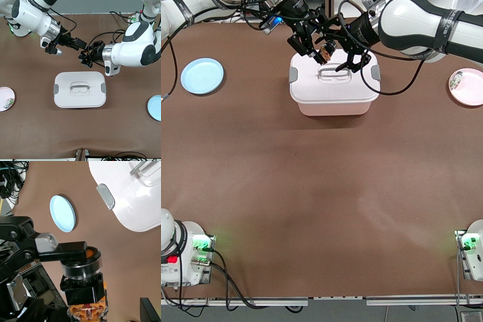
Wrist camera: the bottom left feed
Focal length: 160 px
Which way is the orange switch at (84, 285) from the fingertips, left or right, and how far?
Just about 1.4 centimetres to the left.
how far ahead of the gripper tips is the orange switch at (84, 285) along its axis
Looks like 5.8 centimetres.
